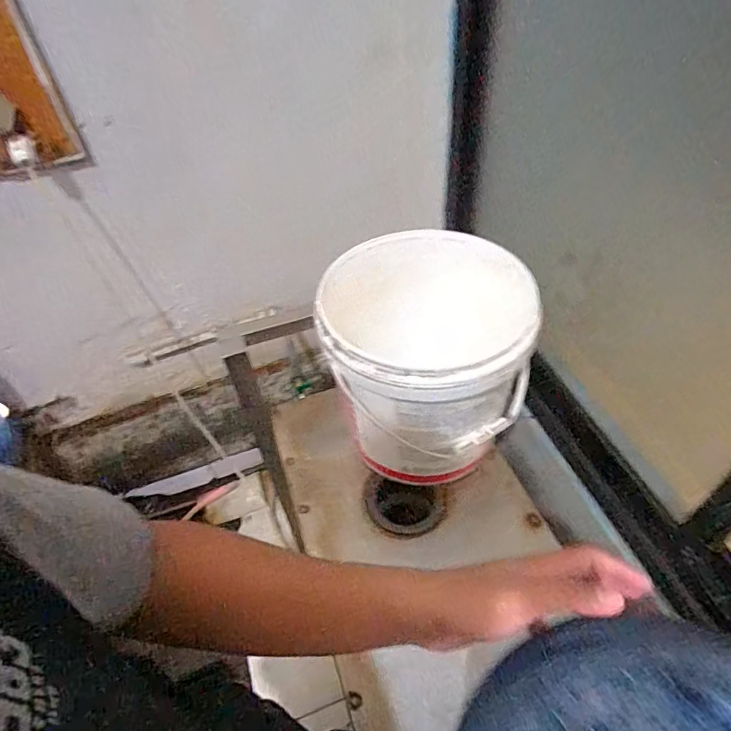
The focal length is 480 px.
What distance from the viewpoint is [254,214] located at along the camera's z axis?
1.083m

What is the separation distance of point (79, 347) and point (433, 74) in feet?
3.171

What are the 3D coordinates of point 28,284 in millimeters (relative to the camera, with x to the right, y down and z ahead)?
(-703, -168, 1005)

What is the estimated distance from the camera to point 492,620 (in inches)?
12.09

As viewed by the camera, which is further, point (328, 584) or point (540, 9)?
point (540, 9)

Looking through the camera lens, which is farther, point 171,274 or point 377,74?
point 171,274

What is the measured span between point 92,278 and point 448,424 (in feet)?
2.790

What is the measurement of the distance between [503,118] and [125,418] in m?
1.155

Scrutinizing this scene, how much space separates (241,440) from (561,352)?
39.71 inches

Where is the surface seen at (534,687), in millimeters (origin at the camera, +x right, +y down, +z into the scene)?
(105, 201, 301)

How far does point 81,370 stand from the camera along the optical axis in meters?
1.175

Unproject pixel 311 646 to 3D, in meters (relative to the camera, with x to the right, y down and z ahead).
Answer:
(-0.039, 0.204, 0.350)

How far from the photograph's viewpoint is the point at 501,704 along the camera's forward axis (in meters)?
0.303

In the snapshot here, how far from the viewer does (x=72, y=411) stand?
123.5cm

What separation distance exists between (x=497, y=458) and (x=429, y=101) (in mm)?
660

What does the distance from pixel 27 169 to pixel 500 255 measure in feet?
2.641

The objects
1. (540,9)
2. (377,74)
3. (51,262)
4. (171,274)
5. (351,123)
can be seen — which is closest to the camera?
(540,9)

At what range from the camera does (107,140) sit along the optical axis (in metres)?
0.882

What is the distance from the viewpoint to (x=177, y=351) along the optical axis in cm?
123.5

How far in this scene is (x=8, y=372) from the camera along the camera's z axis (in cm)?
111.2

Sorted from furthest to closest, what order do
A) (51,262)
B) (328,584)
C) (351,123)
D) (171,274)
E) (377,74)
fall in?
(171,274)
(51,262)
(351,123)
(377,74)
(328,584)

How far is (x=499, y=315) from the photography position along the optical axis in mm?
846

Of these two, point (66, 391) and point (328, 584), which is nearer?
point (328, 584)
